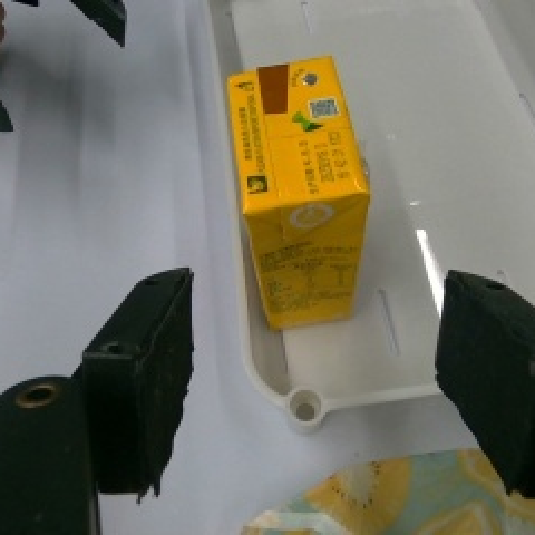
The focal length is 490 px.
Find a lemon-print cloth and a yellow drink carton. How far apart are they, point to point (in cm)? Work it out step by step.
Lemon-print cloth: at (431, 493), depth ≈ 16.7 cm
Yellow drink carton: at (299, 172), depth ≈ 15.6 cm
Gap across the image ≈ 11.8 cm
Depth gap = 16.7 − 15.6 = 1.1 cm
Straight-line distance = √(gap across the image² + depth gap²) = √(11.8² + 1.1²) = 11.9 cm
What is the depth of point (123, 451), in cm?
7.0
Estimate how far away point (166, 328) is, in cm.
7.9
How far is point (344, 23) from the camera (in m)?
0.350
